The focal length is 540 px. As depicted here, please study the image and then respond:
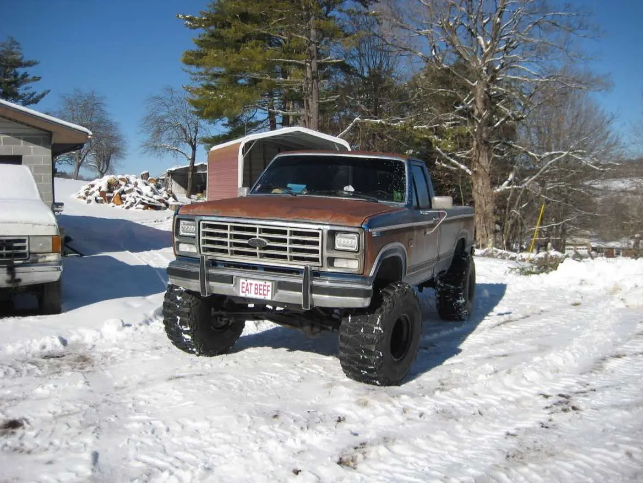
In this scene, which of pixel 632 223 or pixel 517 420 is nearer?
pixel 517 420

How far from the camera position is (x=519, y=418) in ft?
13.3

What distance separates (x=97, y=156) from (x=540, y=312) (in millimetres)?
66061

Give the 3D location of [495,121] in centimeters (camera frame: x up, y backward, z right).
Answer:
(538, -2403, 780)

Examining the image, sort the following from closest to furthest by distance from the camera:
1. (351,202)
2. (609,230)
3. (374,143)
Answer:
(351,202) < (374,143) < (609,230)

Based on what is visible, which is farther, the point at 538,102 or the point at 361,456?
the point at 538,102

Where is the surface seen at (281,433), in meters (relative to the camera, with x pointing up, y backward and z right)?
(-1.30, -3.64, -0.27)

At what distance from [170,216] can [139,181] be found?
5.76 m

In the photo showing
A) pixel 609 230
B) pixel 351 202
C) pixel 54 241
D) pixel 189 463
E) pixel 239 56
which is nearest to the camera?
pixel 189 463

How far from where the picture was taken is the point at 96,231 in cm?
1708

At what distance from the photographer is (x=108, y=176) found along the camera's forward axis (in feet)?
96.8

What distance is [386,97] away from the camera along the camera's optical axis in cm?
2730

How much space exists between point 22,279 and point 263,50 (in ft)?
59.5

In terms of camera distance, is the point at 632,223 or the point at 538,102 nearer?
the point at 538,102

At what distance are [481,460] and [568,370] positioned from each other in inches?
93.8

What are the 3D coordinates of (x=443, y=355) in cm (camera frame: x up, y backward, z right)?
(-122, -575, 131)

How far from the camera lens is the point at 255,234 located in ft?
14.8

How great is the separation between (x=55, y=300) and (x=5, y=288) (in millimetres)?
606

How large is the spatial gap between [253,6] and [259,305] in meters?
19.4

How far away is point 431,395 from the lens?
450cm

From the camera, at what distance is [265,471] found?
3.13 metres

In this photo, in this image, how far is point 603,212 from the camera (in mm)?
32250

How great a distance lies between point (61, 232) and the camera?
11625mm
